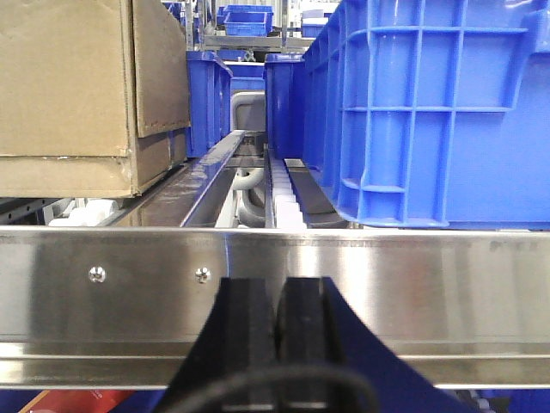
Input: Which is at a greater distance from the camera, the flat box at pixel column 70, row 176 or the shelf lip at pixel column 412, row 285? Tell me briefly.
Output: The flat box is more distant.
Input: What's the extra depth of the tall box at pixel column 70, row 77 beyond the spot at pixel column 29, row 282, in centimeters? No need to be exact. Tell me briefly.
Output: It's 12 cm farther away.
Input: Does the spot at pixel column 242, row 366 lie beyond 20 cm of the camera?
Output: No.
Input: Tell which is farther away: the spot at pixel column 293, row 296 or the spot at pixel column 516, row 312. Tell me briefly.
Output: The spot at pixel column 516, row 312.
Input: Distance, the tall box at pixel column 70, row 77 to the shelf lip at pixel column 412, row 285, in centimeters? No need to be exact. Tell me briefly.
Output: Around 31 cm.
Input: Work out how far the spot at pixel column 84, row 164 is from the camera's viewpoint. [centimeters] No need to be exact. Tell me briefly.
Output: I'd estimate 38 cm.
